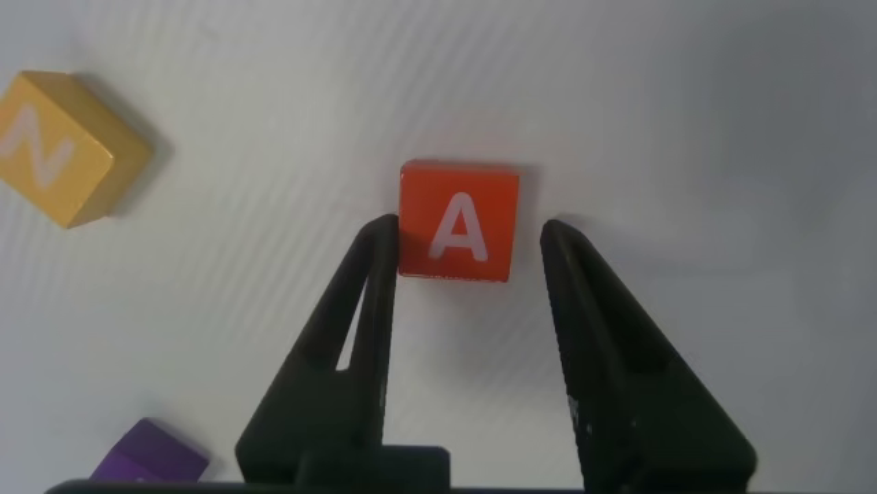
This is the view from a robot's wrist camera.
The block at (461, 218) width, in mm? Reply in plain English.
Answer:
The block at (461, 218): about 30 millimetres.
Say the depth of the block at (461, 218). Use mm. Reply in plain English.
Answer:
Estimated at 114 millimetres.
